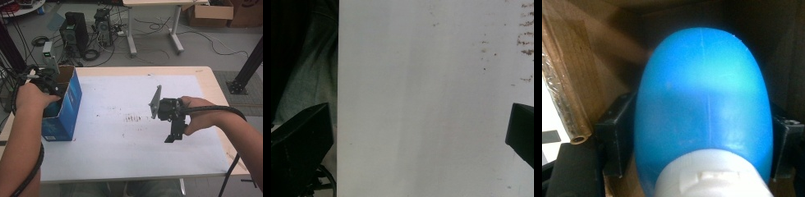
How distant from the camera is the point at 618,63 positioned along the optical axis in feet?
0.369

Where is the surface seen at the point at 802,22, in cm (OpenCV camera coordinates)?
(5.5, -3.2, 7.5)

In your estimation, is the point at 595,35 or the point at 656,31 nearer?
the point at 595,35

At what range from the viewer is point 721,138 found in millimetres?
65

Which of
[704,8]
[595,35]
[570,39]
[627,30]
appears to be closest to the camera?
[570,39]

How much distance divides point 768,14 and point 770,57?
0.081 ft

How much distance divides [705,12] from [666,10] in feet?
0.140

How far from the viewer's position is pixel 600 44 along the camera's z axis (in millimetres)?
91

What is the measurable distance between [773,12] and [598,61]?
96 millimetres

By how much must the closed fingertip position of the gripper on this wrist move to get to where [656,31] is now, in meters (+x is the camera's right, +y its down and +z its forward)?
(-0.028, -0.084, 0.090)

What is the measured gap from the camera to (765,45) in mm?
108

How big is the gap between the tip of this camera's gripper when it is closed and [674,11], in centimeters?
13.4

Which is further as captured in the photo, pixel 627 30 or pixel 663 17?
pixel 663 17

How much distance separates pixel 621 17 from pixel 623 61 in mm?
32

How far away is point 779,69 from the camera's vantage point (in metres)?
0.092

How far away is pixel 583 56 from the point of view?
74 millimetres

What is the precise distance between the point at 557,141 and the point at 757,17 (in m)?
0.318

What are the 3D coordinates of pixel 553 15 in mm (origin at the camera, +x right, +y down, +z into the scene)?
(-40, -27, 58)

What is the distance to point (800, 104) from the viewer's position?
6.9 cm

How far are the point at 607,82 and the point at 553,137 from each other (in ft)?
0.874

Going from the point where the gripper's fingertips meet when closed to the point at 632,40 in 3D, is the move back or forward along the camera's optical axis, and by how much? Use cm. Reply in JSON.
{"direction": "forward", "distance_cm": 3.3}

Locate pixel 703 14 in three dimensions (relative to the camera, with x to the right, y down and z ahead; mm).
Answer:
(33, -93, 197)

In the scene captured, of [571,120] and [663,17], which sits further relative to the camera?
[663,17]

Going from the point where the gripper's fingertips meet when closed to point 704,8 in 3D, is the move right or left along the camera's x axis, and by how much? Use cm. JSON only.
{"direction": "right", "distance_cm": 2.5}

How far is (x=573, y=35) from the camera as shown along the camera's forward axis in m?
0.069

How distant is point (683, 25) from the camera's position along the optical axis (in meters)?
0.202

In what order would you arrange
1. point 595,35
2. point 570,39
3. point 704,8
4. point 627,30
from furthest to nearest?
point 704,8
point 627,30
point 595,35
point 570,39
